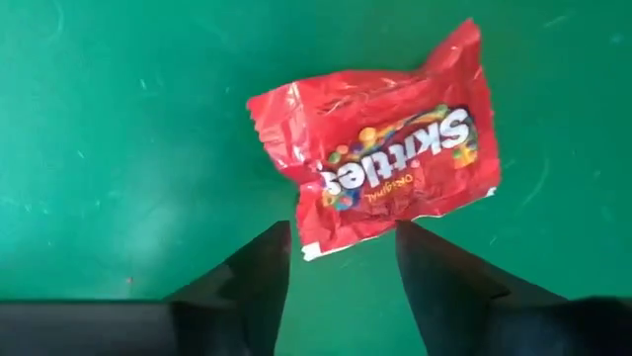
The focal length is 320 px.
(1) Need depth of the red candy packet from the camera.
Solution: Around 11.2 cm
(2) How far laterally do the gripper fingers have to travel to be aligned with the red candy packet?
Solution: Right by 1.0 cm
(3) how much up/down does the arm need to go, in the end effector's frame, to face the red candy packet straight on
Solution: Up by 3.2 cm
